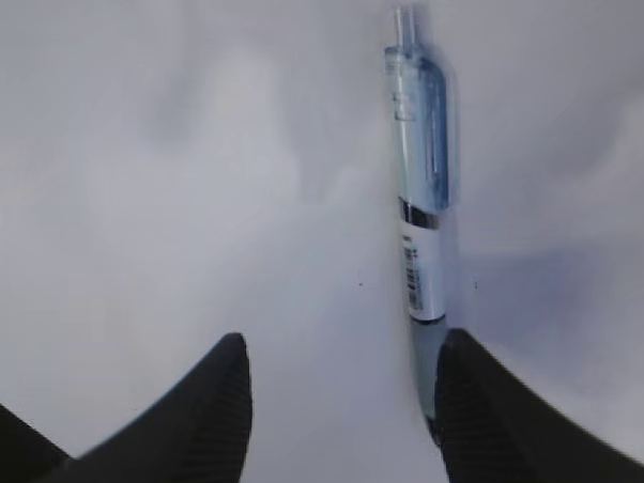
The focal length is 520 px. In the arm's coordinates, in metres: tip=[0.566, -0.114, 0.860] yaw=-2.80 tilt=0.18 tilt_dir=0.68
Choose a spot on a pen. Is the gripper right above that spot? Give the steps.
Pen: pixel (423, 229)
Spot straight below the gripper: (365, 237)
Gap right in the picture ≈ 0.018 m
Gap up in the picture ≈ 0.009 m
Picture right, in the arm's axes = (cos(yaw), sin(yaw)) = (cos(-2.80), sin(-2.80)) = (-0.942, -0.335)
Picture up, in the arm's axes = (-sin(yaw), cos(yaw)) = (0.335, -0.942)
Move = gap right × picture right + gap up × picture up = 0.018 × (-0.942, -0.335) + 0.009 × (0.335, -0.942) = (-0.014, -0.015) m
Goal = tip + move = (0.566, -0.114) + (-0.014, -0.015) = (0.552, -0.129) m
Distance to move = √((-0.014)² + (-0.015)²) = 0.021 m
Lined up (within 0.02 m)? 0.021 ≥ 0.02, so no
